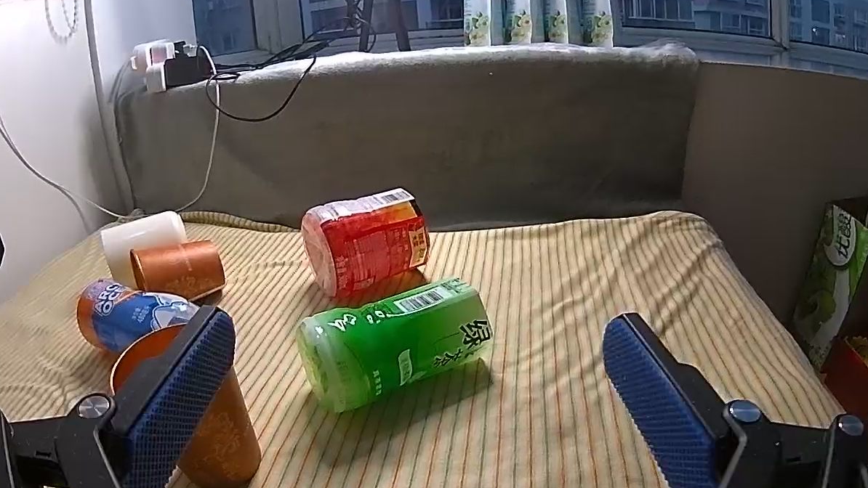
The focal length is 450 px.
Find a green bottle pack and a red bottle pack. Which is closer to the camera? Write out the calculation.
Green bottle pack: pixel (395, 346), depth ≈ 25.5 cm
Red bottle pack: pixel (366, 247), depth ≈ 36.8 cm
Depths: 25.5 < 36.8
Closer: green bottle pack
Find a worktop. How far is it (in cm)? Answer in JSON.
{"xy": [559, 454], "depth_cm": 21.2}
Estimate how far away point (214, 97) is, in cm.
55.9
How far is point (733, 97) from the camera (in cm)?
44.8
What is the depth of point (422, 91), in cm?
51.7
